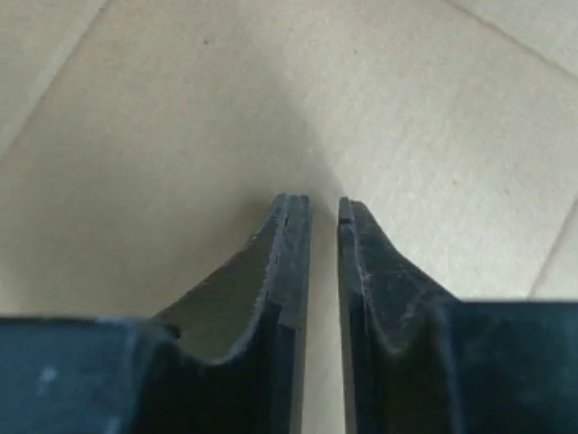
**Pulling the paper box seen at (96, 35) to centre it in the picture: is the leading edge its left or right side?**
right

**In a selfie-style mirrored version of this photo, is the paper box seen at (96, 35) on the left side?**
no

